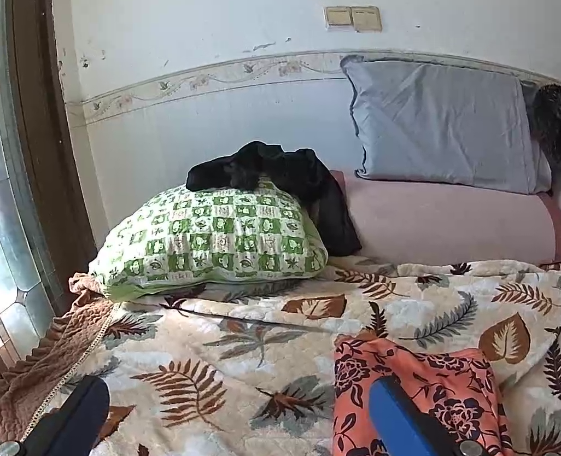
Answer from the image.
distance between pixel (x=106, y=223) and the blanket at (x=194, y=434) ... 43.9 inches
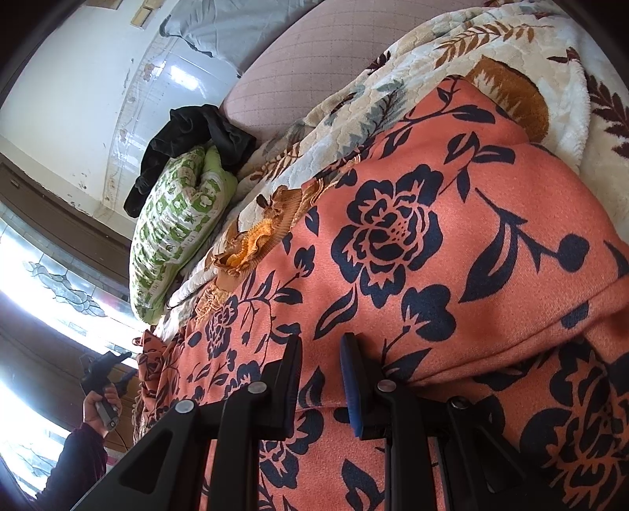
distance between pixel (x=322, y=208) and the cream leaf-patterned blanket at (x=393, y=79) ... 9.2 inches
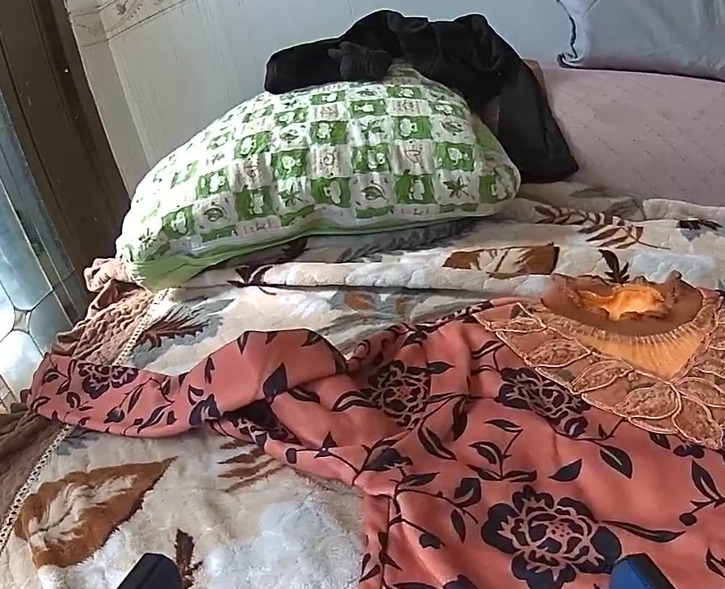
distance between pixel (x=175, y=313) and the bare blanket at (x=199, y=530) ... 14.0 inches
